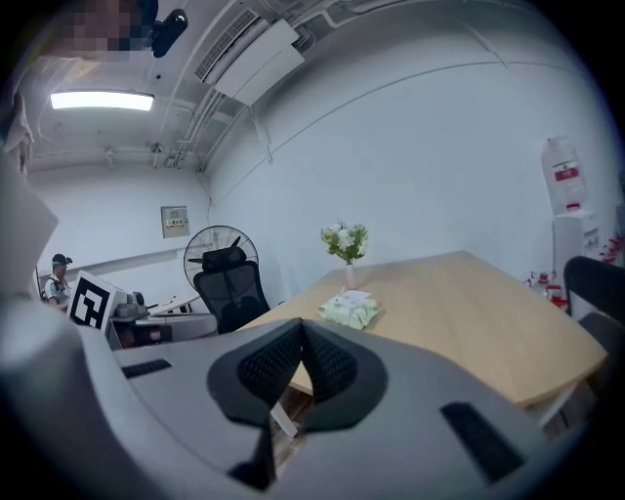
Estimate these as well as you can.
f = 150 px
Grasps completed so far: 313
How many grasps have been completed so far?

So far, 313 grasps have been completed.

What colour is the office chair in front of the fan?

The office chair is black.

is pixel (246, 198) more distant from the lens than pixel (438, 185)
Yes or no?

yes

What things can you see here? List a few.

table, flowers in a vase, soft pack, office chair, fan, water dispenser, ceiling light

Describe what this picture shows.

A gripper faces a room with white walls, where a wooden table holds a vase of flowers and a soft pack, with a chair and a large fan nearby.

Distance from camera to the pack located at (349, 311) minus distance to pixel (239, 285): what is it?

-68.0 cm

